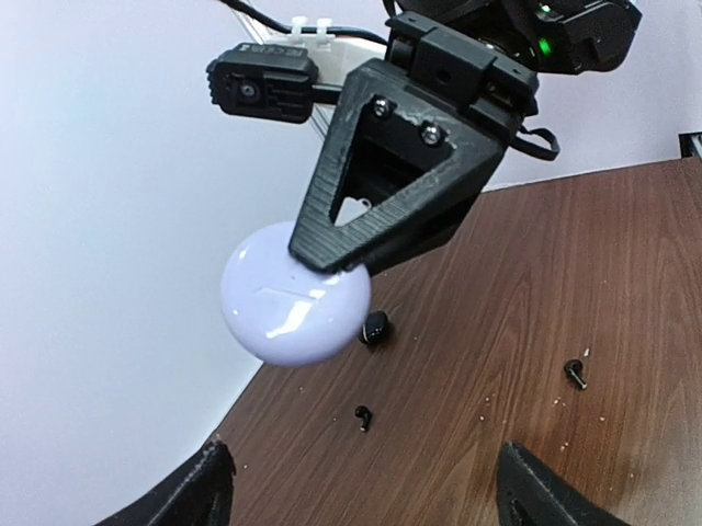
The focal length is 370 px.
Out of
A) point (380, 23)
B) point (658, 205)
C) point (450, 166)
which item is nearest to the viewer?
point (450, 166)

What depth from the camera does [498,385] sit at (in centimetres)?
35.4

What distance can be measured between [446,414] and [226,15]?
872 millimetres

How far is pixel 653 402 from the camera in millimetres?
236

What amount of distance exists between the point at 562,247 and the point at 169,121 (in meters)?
0.676

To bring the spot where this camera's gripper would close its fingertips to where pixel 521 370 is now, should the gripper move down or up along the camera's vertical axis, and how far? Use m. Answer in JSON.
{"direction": "down", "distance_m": 0.047}

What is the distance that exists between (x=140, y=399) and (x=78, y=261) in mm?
241

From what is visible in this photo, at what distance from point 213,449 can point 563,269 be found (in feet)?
1.467

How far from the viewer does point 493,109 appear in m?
0.121

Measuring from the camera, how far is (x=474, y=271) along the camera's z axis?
516mm

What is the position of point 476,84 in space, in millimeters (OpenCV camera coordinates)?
(42, -68, 117)

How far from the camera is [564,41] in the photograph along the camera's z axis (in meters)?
0.155

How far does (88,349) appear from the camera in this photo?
45.4 centimetres

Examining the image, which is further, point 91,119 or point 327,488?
point 91,119

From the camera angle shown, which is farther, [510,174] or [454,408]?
[510,174]

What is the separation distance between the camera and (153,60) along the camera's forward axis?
541mm

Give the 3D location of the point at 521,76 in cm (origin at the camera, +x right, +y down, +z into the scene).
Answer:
(5.8, -7.2, 11.2)

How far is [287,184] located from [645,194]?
0.661 m

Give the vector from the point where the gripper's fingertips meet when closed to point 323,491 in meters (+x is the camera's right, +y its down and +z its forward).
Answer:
(-0.043, 0.189, 0.268)

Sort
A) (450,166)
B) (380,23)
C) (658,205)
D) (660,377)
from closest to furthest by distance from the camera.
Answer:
(450,166)
(660,377)
(658,205)
(380,23)

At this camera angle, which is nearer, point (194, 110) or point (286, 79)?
point (286, 79)

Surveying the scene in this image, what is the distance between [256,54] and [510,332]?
14.71 inches

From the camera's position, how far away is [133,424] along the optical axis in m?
0.486

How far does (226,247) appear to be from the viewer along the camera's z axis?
0.644 m

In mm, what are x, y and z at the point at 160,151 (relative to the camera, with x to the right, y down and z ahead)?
(-350, -214, 559)

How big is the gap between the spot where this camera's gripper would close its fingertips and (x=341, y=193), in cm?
8.7

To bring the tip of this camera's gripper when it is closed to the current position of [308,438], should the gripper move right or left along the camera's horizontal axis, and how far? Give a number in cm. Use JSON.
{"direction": "left", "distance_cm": 6.8}
